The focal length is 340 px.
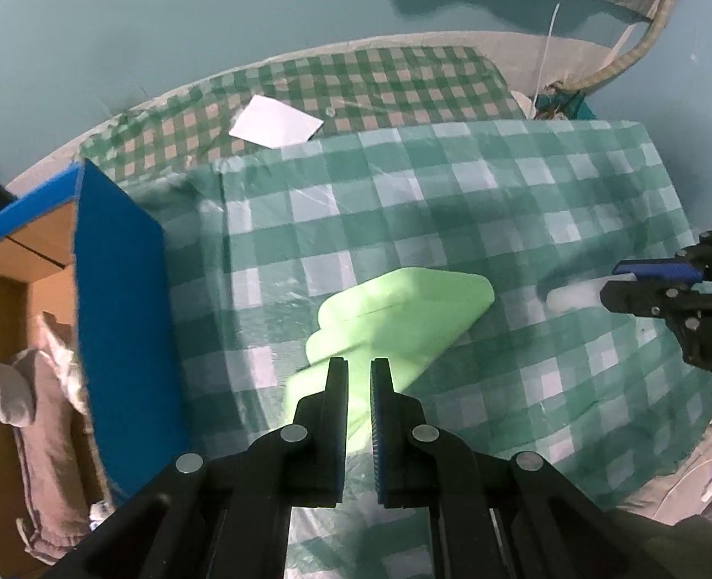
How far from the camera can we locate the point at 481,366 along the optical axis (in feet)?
0.765

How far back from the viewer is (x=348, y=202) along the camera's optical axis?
0.859 feet

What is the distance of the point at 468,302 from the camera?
0.783 feet

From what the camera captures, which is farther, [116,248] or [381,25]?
[381,25]

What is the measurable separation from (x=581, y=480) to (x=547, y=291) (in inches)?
6.72

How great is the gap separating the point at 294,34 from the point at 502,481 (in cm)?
85.0

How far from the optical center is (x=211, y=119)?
67.3 cm

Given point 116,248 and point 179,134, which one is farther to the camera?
point 179,134

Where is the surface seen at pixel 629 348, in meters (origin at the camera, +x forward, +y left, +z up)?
(0.234, -0.254, -0.057)

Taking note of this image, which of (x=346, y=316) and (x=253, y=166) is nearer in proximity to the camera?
(x=346, y=316)

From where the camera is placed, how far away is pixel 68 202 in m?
0.165

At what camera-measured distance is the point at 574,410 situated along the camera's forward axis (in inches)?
8.79

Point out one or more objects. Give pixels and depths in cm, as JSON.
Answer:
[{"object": "checked cloth", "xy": [468, 194], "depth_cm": 26.6}]

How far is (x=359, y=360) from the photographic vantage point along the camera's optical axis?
0.738 feet

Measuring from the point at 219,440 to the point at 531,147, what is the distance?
1.226ft

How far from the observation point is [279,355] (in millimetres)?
232

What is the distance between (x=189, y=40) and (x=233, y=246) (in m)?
0.632

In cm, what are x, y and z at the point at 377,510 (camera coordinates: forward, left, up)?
(20.6, -1.6, -15.9)
